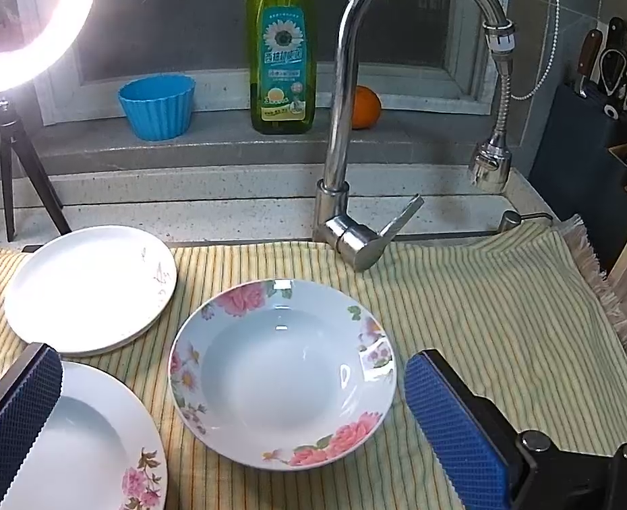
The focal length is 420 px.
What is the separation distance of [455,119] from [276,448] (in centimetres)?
59.8

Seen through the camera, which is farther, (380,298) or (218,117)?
(218,117)

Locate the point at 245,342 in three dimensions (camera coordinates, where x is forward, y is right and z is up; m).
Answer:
(0.357, -0.058, -0.077)

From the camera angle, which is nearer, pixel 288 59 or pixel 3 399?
pixel 3 399

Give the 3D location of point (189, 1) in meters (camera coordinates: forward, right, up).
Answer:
(0.526, -0.173, 0.385)

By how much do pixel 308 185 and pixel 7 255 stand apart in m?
0.426

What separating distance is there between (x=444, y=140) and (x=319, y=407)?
450 mm

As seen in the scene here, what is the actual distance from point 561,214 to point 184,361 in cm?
56.2

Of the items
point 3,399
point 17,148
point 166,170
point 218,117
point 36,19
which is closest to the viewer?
point 3,399

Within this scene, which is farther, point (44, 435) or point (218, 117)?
point (218, 117)

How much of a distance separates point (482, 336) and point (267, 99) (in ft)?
1.287

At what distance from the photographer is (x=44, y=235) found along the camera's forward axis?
0.497 metres

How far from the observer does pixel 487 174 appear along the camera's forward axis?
0.443 meters

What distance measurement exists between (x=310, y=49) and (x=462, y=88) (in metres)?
0.352

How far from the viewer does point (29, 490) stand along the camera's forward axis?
0.225 meters

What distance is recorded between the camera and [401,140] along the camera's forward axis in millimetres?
589

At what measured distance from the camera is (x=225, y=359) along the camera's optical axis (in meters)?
0.341

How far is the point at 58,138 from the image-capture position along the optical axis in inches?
21.40

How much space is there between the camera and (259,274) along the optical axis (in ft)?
1.427

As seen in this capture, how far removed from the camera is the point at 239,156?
56.2 centimetres

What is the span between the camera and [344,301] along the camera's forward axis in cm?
37.2

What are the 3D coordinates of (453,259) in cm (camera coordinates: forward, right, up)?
(47.0, 16.5, -0.6)

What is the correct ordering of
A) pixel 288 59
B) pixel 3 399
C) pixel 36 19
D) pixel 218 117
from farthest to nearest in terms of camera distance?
pixel 218 117 → pixel 288 59 → pixel 36 19 → pixel 3 399
